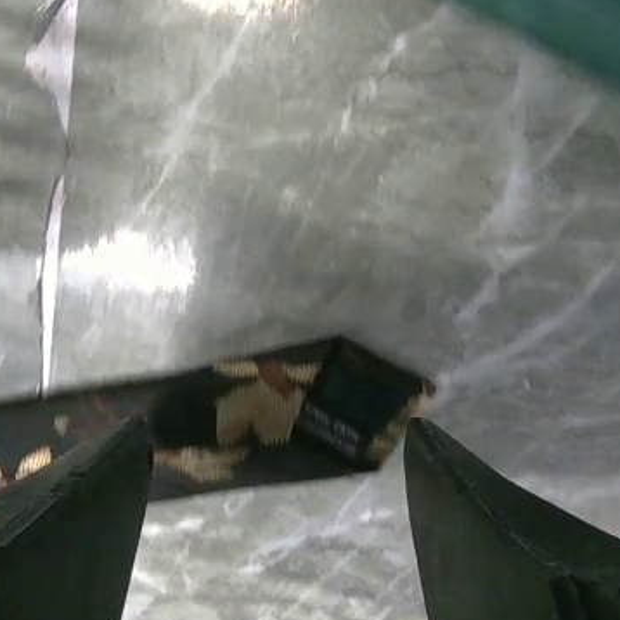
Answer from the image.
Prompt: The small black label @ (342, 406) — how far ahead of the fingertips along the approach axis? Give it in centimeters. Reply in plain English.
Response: Something like 0.7 cm.

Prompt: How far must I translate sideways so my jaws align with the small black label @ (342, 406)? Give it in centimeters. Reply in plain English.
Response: Just about 1.5 cm to the right.

